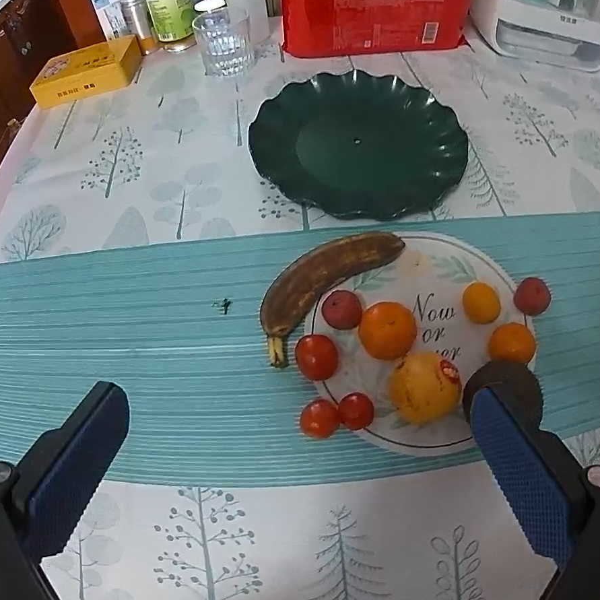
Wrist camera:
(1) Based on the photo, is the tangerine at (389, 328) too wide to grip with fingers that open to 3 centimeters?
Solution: yes
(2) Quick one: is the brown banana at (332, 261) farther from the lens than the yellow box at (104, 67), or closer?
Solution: closer
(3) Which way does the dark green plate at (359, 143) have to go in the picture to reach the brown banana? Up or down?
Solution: down
